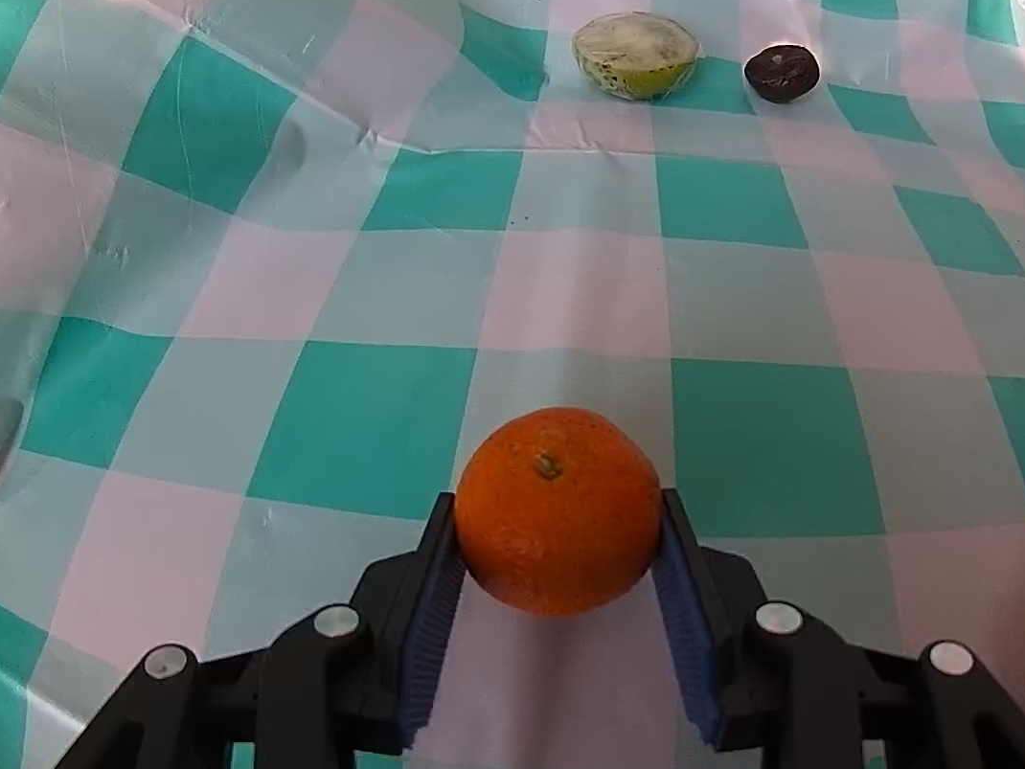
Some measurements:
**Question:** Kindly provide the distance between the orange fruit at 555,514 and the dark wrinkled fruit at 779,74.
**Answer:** ~28 centimeters

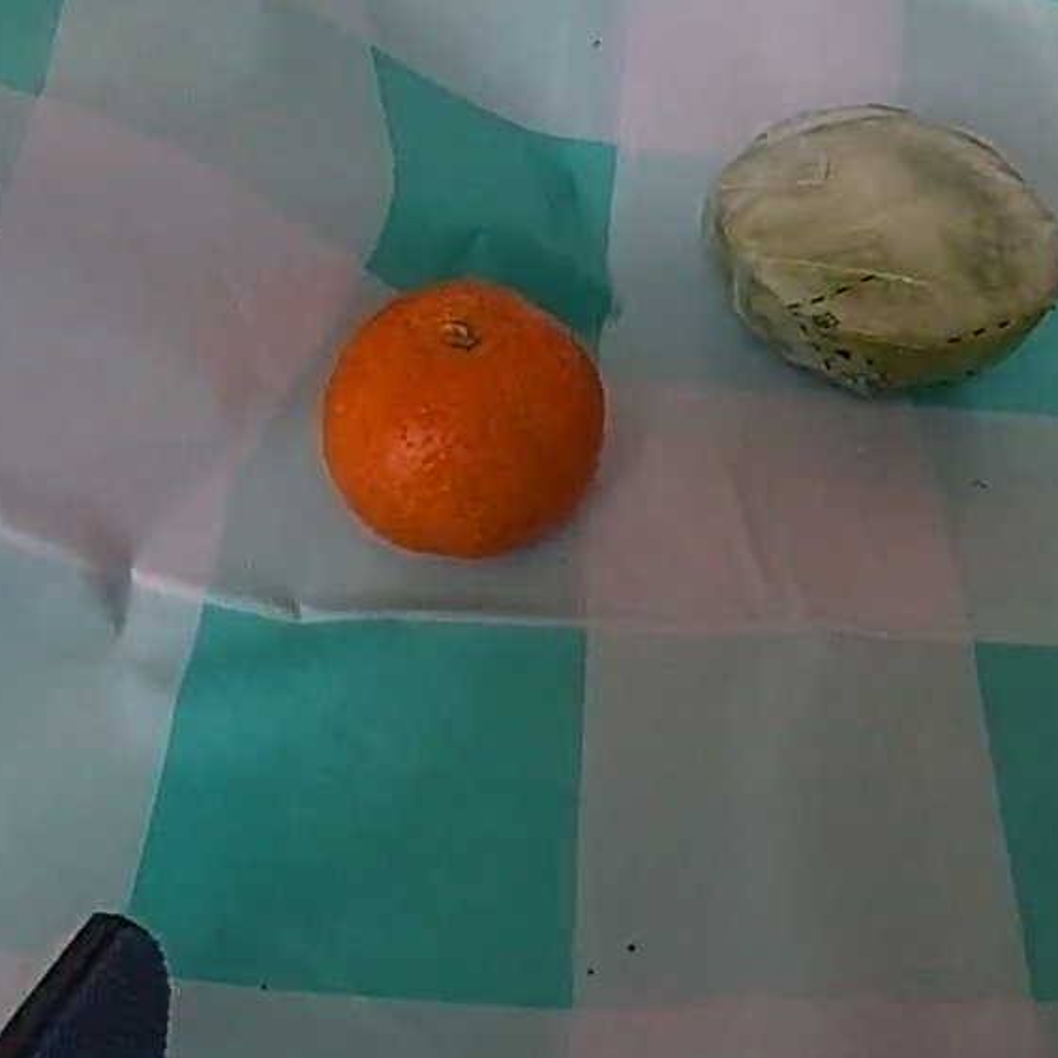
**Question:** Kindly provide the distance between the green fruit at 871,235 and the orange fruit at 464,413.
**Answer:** ~8 centimeters

